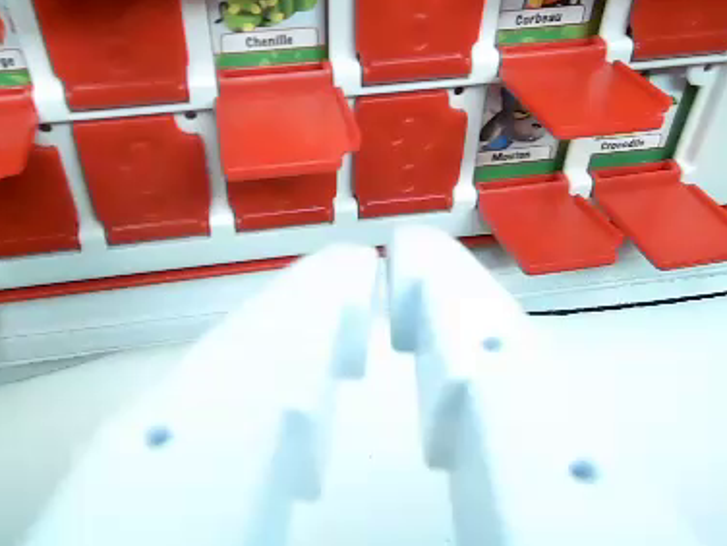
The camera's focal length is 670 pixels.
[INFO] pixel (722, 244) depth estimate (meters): 0.17
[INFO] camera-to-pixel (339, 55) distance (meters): 0.14
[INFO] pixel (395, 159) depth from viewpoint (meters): 0.17
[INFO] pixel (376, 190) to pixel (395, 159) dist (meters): 0.01
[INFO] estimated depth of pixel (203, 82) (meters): 0.14
